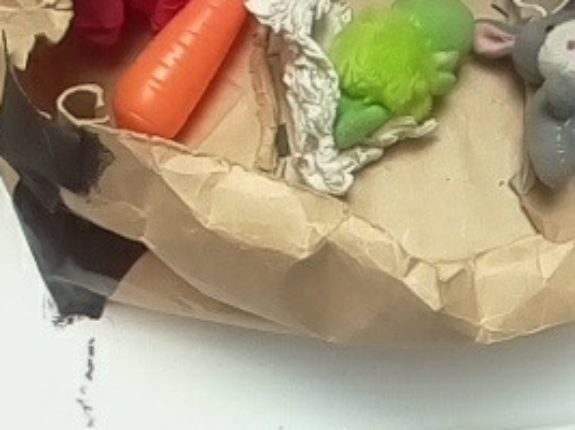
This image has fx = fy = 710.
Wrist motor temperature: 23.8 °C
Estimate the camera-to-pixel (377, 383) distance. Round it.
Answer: Roughly 28 cm.
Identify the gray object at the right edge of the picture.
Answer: It is a gray stuffed animal with a pink inner ear, only partly in view.
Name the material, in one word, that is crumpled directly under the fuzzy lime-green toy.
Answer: Paper
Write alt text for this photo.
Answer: A brown paper container with crumpled edges holds an orange carrot, a fuzzy green toy and a gray plush animal on a white surface.
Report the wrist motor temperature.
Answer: 23.8 °C
